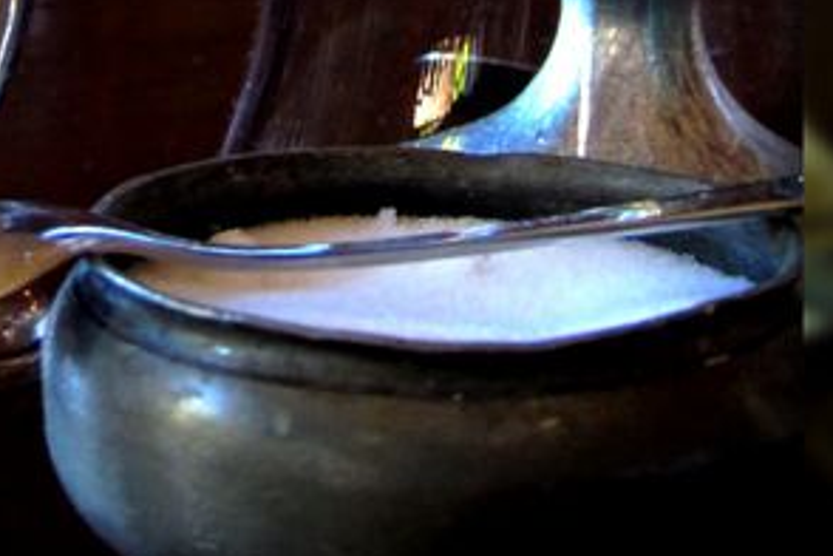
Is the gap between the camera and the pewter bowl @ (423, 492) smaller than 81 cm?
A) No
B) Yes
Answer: B) Yes
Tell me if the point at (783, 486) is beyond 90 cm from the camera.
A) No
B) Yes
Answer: A) No
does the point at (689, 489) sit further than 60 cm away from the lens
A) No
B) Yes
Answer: A) No
